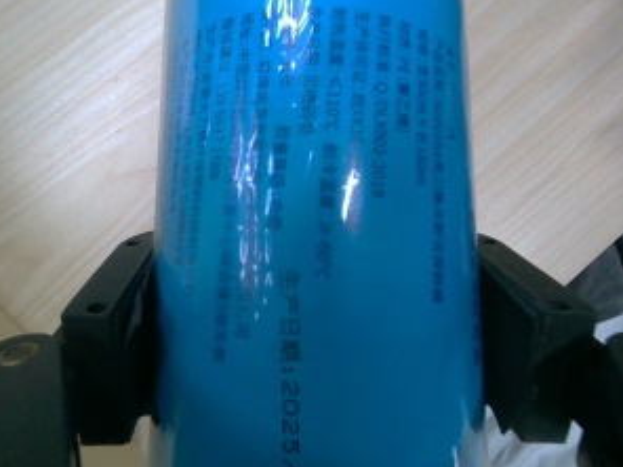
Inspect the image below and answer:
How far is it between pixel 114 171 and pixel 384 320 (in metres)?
0.22

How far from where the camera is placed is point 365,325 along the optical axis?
0.212 ft

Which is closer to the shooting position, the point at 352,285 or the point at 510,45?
the point at 352,285

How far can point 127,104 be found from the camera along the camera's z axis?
0.785 feet

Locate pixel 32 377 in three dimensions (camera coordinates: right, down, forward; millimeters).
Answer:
(-37, 19, 57)

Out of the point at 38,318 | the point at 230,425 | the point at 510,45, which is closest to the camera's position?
the point at 230,425

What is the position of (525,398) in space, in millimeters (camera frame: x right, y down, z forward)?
(33, 26, 76)

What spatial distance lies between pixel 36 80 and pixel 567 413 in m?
0.26

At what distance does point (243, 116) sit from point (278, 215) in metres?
0.02

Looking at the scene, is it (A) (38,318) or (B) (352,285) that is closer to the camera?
(B) (352,285)

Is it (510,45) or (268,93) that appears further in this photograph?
(510,45)

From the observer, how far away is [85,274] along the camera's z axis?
0.24 meters

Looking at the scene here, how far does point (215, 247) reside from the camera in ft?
0.22

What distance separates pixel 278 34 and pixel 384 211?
31mm

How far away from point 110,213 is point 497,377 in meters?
0.22

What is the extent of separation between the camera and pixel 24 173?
227 mm

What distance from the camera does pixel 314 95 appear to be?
0.07 meters

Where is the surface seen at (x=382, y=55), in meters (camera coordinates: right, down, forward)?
(0.010, -0.027, 0.070)

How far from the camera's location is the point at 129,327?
0.07 m

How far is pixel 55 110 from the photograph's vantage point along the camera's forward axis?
0.23m

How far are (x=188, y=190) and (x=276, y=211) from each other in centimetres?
1.6

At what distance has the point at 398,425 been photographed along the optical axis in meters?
0.07

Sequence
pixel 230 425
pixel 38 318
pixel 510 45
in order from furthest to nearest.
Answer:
pixel 510 45, pixel 38 318, pixel 230 425
